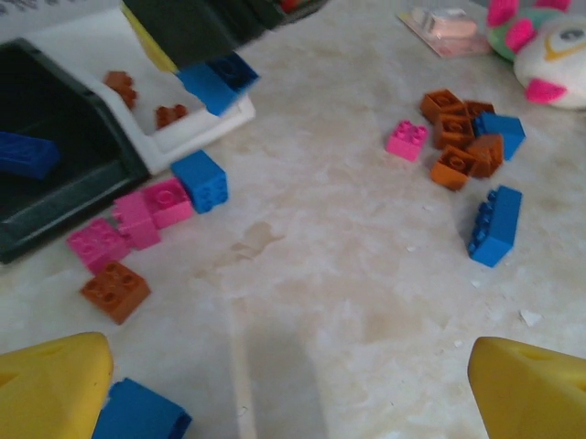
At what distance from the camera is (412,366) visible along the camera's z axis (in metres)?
0.239

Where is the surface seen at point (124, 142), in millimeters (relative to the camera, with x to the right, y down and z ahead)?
(-129, -63, 283)

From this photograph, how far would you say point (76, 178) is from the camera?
0.878 ft

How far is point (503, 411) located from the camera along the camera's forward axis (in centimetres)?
8.1

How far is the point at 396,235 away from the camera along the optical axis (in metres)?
0.305

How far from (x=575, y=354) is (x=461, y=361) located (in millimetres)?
84

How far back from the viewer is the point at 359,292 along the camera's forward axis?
10.70 inches

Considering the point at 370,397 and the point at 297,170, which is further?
the point at 297,170

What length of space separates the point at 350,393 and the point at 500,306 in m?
0.135

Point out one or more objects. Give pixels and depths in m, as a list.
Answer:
- stray blue brick (137, 416): 0.187 m
- table (348, 302): 0.267 m

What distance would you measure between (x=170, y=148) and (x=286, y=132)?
0.421 feet

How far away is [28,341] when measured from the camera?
239 millimetres

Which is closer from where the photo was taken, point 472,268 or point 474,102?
point 472,268

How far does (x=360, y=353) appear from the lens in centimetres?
24.4

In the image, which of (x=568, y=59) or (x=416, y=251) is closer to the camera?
(x=416, y=251)

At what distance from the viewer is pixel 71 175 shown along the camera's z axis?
32.6 centimetres

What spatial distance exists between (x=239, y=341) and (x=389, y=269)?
0.128 meters

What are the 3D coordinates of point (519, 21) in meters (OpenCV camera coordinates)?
(0.285, -0.247, 0.437)
